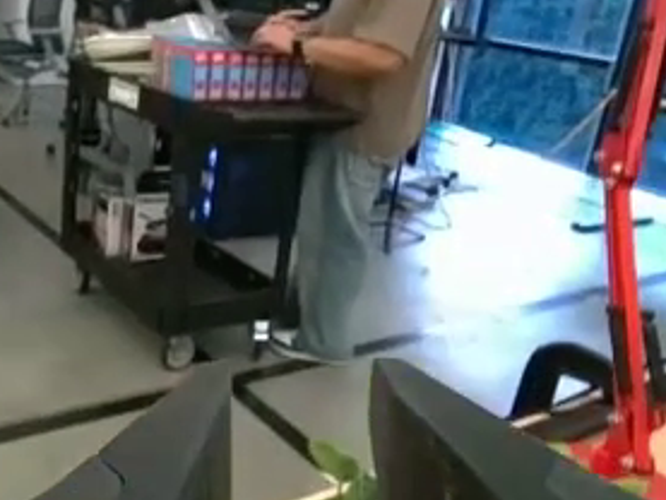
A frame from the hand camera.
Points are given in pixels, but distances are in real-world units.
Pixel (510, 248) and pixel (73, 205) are 7.6 feet apart.
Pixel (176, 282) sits 7.7 feet from the camera.
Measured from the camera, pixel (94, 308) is 9.0 feet away.
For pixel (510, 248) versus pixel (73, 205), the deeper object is pixel (510, 248).
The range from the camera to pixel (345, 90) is 7.2 feet.
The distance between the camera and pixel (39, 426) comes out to 6.6 feet.
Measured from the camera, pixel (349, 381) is 8.3 feet away.
